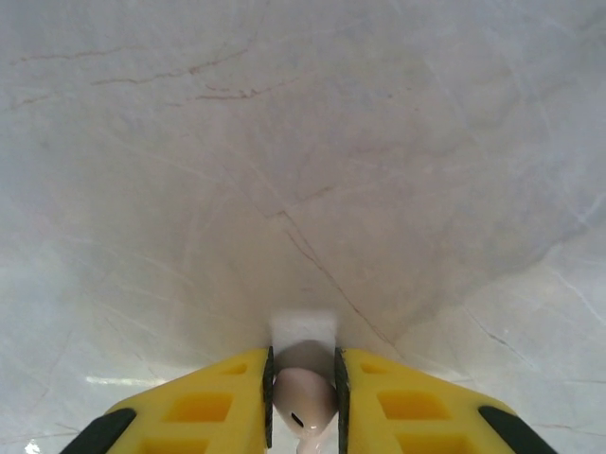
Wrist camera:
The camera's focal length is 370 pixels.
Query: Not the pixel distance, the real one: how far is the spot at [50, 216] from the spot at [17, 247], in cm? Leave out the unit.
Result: 1.3
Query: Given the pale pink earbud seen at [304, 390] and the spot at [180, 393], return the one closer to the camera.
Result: spot at [180, 393]
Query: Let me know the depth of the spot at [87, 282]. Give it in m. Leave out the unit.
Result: 0.085
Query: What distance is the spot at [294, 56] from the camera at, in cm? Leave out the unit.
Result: 6.4
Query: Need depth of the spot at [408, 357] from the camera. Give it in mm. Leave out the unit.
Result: 91
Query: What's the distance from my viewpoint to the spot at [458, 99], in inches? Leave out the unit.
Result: 2.6
